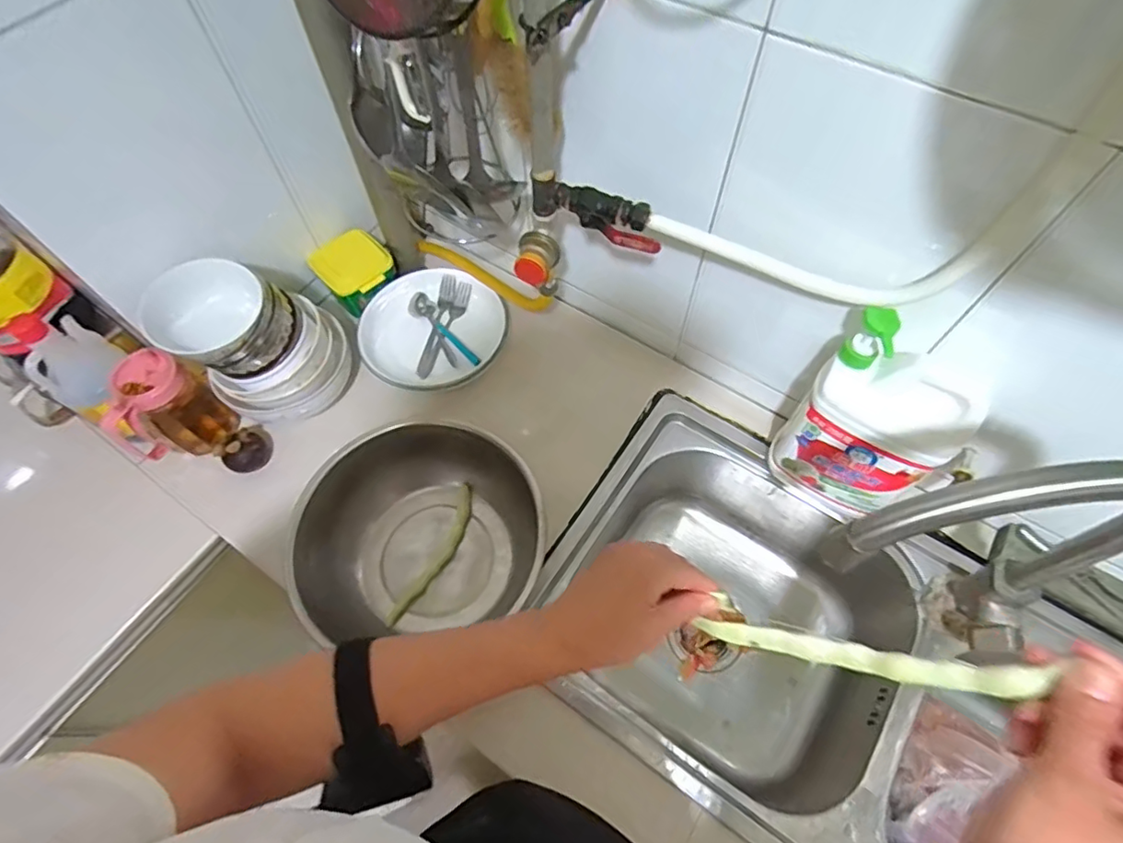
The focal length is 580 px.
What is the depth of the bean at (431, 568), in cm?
69.7
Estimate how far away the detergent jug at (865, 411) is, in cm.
60.7
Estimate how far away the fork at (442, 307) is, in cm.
82.7
